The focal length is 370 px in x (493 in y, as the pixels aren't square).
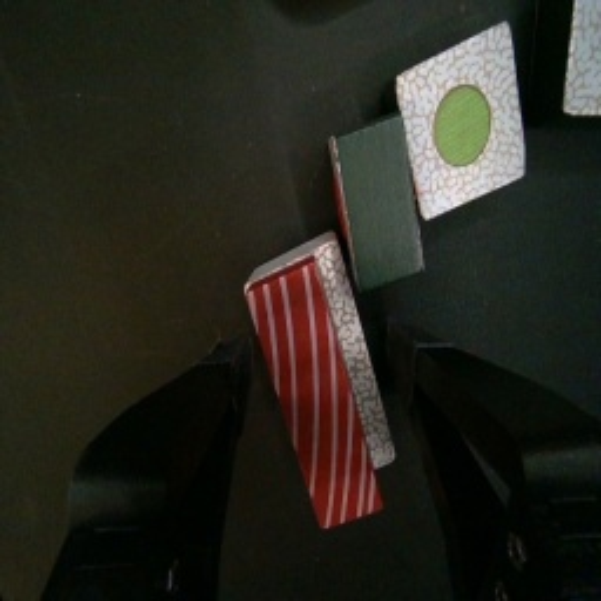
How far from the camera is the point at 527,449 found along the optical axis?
71 mm

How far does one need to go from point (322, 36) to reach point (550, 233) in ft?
0.372

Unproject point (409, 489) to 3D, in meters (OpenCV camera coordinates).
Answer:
(0.051, 0.069, 0.176)

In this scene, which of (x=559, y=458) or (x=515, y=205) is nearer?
(x=559, y=458)

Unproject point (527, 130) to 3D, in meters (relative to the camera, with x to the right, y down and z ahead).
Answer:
(0.092, -0.052, 0.149)

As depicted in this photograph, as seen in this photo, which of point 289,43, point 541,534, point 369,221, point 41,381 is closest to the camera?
point 541,534

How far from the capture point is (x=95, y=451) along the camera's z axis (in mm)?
74

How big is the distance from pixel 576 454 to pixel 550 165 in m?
0.114

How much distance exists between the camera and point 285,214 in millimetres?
157

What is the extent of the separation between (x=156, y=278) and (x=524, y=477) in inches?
5.74

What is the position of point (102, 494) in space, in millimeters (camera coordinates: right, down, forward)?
(-38, 28, 70)

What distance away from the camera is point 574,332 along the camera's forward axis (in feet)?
0.532

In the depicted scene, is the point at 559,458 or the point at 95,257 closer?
the point at 559,458

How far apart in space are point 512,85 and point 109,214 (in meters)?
0.162

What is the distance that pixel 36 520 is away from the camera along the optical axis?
18.5cm

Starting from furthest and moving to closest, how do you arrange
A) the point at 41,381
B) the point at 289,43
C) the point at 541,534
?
the point at 41,381 → the point at 289,43 → the point at 541,534

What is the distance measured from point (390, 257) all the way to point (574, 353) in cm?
10.4

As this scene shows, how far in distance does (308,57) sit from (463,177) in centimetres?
7.0

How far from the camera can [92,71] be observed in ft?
0.491

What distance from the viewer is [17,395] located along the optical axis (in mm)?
174

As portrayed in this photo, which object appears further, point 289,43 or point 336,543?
point 336,543

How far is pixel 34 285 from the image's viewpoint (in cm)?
16.5

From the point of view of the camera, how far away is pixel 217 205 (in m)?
0.157
